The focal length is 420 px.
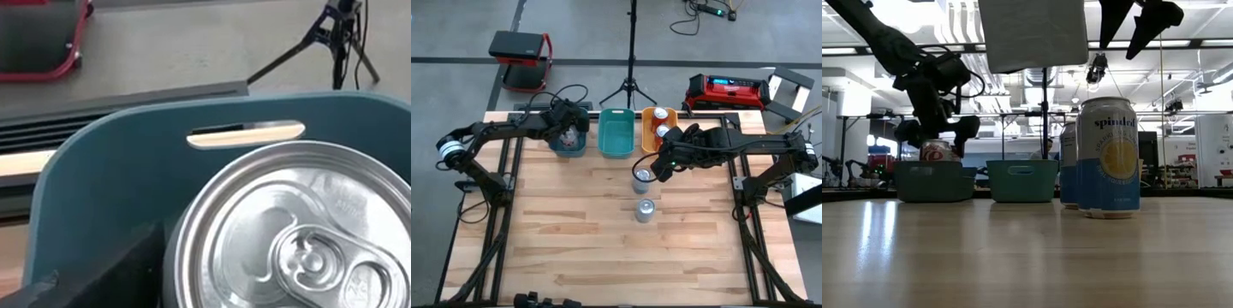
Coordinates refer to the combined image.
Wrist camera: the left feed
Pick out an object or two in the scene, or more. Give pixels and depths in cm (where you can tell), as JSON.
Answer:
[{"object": "soda can", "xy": [308, 267]}, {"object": "dark teal bin", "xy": [100, 162], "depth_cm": 15.7}]

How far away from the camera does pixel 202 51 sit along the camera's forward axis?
1.363 m

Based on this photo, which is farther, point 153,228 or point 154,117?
point 154,117

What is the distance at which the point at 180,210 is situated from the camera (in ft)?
0.657

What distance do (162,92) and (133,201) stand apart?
469 millimetres

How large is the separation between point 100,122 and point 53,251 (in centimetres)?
4.5

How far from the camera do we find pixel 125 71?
1.351 metres

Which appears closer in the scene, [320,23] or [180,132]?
[180,132]

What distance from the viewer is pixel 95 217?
0.166 m

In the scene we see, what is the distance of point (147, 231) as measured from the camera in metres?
0.098

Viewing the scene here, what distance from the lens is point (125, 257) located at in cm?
8.3

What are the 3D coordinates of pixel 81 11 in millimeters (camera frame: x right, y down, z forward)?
(-386, -448, 1383)

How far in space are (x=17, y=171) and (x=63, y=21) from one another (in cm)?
126.4

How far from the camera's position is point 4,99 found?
1.337m

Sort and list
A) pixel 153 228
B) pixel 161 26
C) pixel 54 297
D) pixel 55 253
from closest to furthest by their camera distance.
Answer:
pixel 54 297 → pixel 153 228 → pixel 55 253 → pixel 161 26

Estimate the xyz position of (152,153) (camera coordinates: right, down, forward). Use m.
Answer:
(-0.020, 0.000, 0.166)

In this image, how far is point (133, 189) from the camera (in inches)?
6.93

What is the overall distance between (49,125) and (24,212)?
16.84 inches
